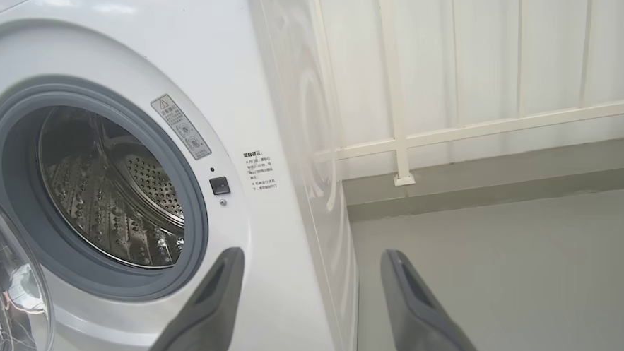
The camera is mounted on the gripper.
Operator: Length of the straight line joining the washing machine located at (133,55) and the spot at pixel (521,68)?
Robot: They're about 1.165 m apart.
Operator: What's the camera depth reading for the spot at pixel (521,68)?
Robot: Roughly 1.163 m from the viewpoint.
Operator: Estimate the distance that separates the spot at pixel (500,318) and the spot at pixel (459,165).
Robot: Approximately 0.793 m.
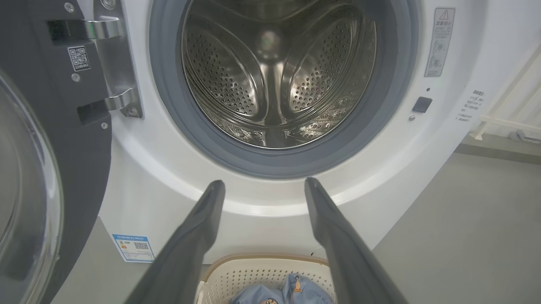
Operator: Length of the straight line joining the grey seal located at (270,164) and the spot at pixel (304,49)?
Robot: They're about 0.380 m apart.
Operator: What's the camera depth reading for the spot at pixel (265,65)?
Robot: Roughly 0.577 m from the viewpoint.
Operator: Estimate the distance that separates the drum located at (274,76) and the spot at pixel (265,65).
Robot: Approximately 0.040 m.
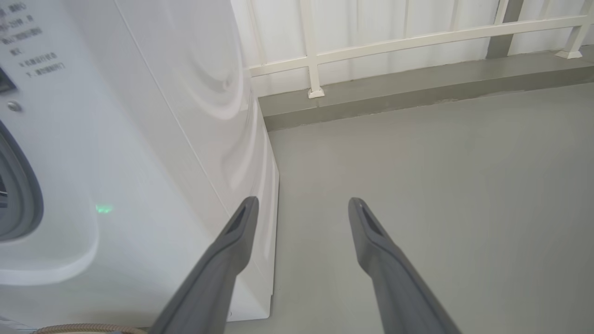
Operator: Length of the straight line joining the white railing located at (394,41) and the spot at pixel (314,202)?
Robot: They're about 0.795 m apart.
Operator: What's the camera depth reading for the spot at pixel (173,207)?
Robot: Roughly 0.216 m from the viewpoint.
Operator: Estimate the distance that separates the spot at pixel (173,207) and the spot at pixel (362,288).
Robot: Approximately 0.383 m.
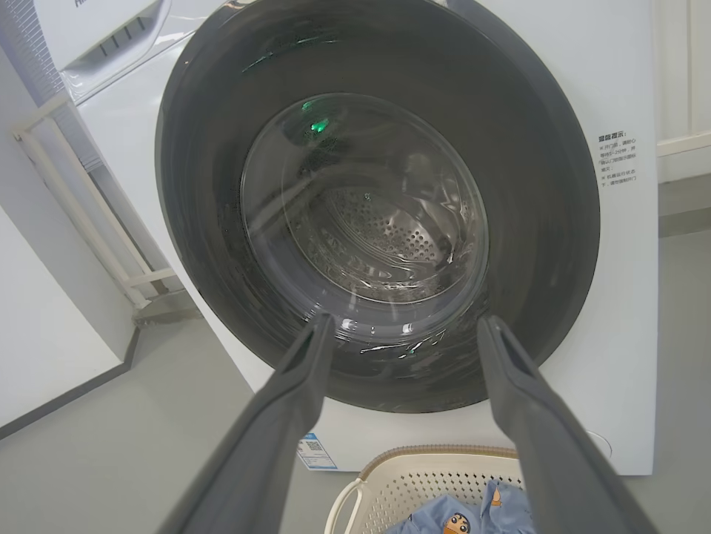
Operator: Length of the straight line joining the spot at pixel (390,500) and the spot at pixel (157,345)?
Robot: They're about 1.566 m apart.
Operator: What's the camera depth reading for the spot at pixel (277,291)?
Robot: Roughly 0.514 m from the viewpoint.
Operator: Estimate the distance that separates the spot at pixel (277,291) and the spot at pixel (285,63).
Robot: Approximately 0.278 m.
